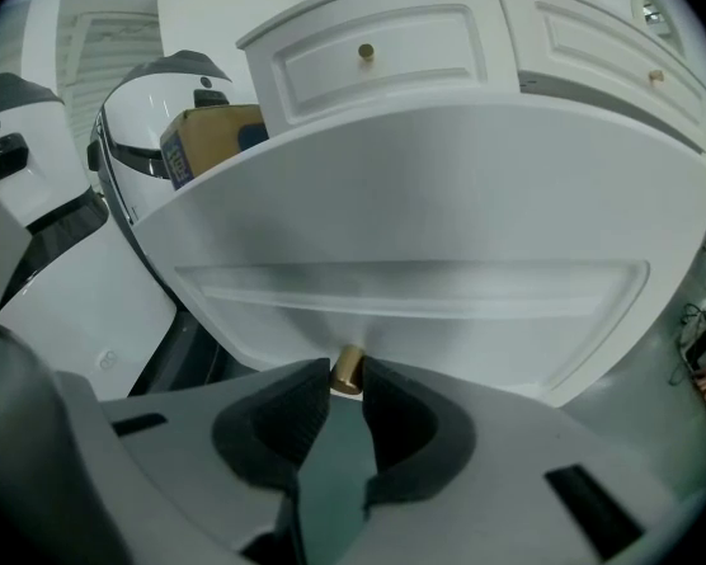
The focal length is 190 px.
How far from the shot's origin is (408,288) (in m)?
0.091

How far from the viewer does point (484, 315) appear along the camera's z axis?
0.086 m

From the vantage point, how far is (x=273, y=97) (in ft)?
0.689

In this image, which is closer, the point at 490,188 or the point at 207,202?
the point at 490,188

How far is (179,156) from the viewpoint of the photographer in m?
0.242

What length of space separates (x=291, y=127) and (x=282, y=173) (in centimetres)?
27.2

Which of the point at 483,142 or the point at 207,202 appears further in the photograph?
the point at 207,202

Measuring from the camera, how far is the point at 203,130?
0.229 m

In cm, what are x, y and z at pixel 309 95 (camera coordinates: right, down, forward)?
(-6.2, -27.2, 20.4)

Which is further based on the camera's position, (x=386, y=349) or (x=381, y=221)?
(x=386, y=349)

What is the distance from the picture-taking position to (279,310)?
11.8 cm

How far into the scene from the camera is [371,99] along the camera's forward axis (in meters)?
0.194

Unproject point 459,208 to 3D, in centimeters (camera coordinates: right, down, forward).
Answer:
(3.8, -2.6, 6.1)

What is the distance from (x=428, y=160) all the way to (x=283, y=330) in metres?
0.128

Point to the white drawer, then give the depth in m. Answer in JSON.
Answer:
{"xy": [423, 250], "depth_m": 0.075}

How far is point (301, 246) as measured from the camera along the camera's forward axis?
0.090 metres

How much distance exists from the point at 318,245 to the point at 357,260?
0.020 m

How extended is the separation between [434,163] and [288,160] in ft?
0.177
